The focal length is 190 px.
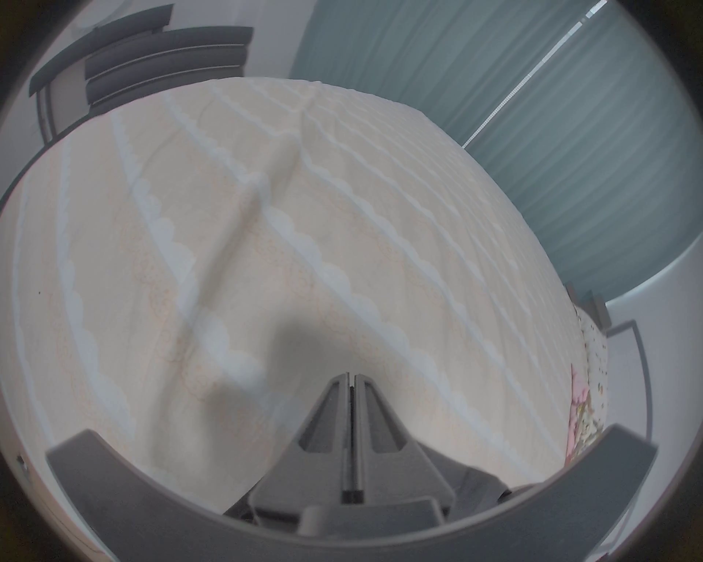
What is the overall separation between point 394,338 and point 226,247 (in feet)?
0.412

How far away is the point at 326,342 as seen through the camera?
109 mm

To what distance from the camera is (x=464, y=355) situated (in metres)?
0.153

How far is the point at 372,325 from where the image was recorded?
0.126m

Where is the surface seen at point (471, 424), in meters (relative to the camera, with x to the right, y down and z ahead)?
(0.106, 0.128, 0.125)

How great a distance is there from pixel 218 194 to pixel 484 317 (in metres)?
0.283

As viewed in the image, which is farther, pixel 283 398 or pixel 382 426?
pixel 283 398

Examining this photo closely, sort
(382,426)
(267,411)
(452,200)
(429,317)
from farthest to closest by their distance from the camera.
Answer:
(452,200) → (429,317) → (267,411) → (382,426)

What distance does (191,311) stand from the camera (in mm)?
79

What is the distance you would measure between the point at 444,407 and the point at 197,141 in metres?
0.327

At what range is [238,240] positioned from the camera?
0.108 meters

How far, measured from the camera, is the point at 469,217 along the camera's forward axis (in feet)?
0.955

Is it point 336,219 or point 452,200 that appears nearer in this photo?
point 336,219

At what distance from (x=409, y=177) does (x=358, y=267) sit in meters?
0.197

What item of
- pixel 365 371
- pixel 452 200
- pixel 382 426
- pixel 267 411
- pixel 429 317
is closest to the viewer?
pixel 382 426

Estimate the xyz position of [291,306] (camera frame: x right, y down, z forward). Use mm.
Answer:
(-35, 15, 109)

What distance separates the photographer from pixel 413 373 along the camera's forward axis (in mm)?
124

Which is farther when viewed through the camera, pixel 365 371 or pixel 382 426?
pixel 365 371

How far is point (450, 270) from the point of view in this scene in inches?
7.55

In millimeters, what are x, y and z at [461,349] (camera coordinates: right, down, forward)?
(101, 63, 154)

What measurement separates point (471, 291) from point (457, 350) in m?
0.079

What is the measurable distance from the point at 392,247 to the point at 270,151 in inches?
5.91

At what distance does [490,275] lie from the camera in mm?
237
